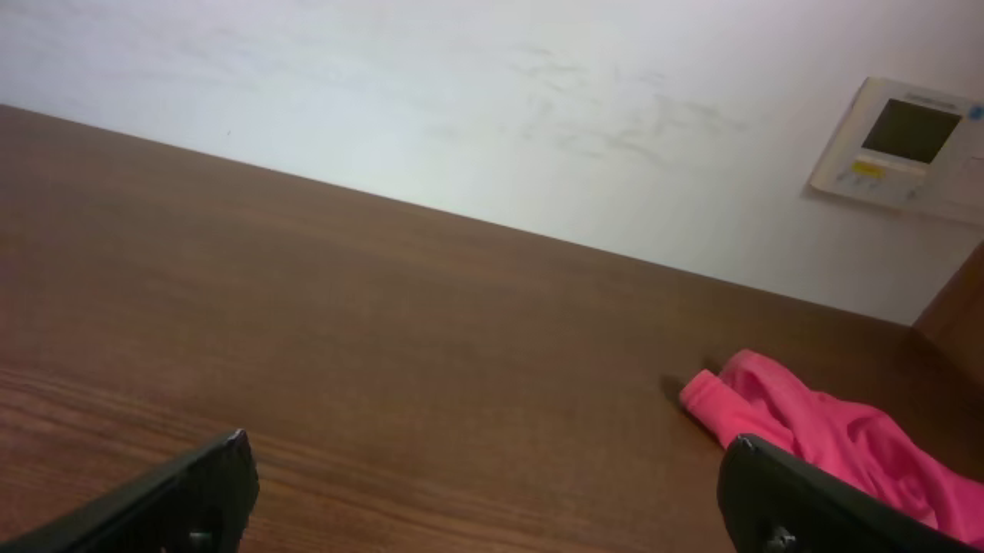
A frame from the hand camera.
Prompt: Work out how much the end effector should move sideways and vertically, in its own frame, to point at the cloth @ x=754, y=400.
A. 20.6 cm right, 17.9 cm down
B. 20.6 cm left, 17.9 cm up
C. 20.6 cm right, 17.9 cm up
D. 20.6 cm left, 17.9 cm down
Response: A.

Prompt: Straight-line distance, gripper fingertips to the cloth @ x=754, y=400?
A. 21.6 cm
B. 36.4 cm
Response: B.

